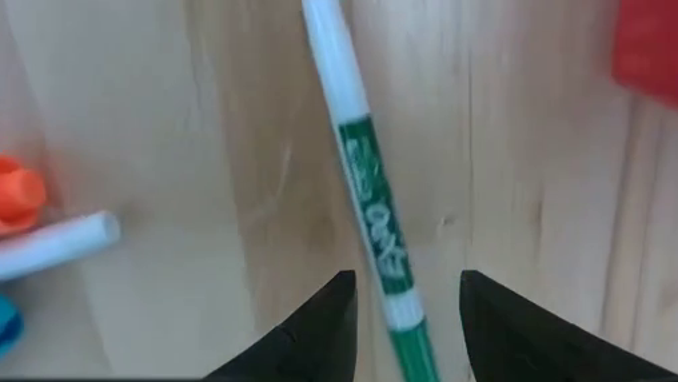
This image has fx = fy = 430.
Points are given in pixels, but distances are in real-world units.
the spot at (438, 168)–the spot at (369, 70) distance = 3 centimeters
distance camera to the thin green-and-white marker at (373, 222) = 11 centimeters
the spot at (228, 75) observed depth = 11 centimeters
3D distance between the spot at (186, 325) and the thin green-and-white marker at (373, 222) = 6 centimeters
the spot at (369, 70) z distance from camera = 11 centimeters
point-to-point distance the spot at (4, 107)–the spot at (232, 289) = 7 centimeters
